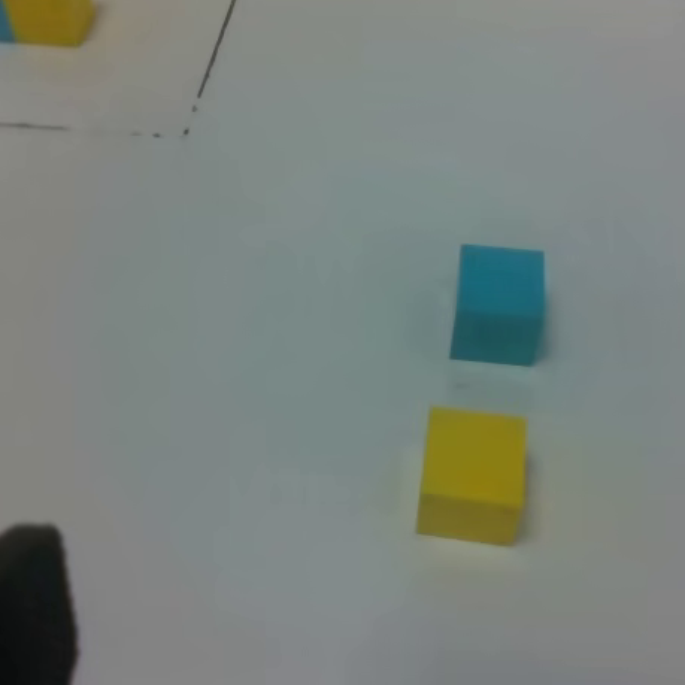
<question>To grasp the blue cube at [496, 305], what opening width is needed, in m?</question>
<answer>Best guess: 0.039m.</answer>
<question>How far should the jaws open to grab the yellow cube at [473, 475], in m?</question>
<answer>I'd estimate 0.040m.</answer>
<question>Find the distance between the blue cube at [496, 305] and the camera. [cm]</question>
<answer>The blue cube at [496, 305] sits about 40.5cm away.</answer>
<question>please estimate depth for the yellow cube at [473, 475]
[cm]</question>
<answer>35.3cm, roughly.</answer>
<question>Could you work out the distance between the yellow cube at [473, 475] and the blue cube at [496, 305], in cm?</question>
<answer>Estimated: 8.6cm.</answer>
